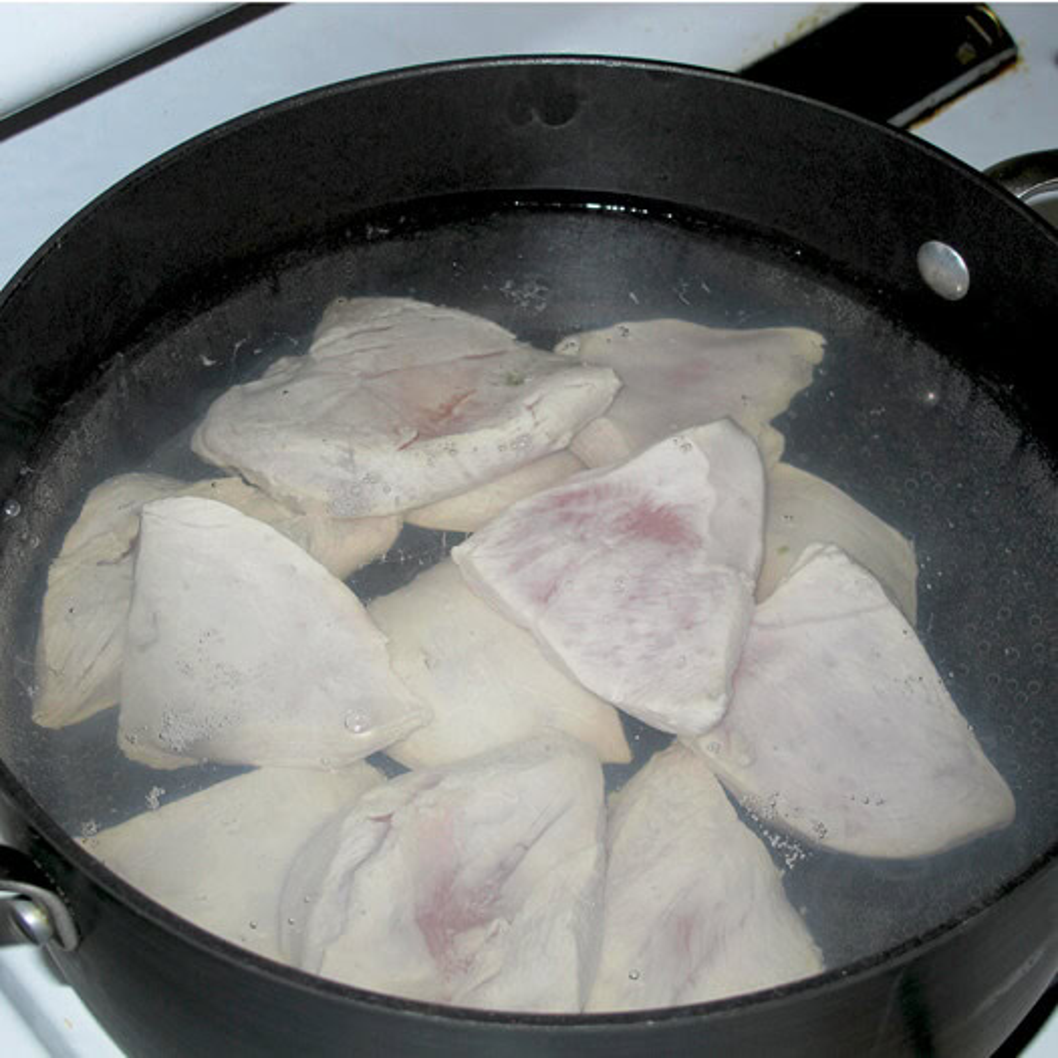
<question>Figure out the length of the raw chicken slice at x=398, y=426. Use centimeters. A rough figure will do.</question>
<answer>13 cm</answer>
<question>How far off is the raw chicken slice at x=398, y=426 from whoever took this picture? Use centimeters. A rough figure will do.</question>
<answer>68 cm</answer>
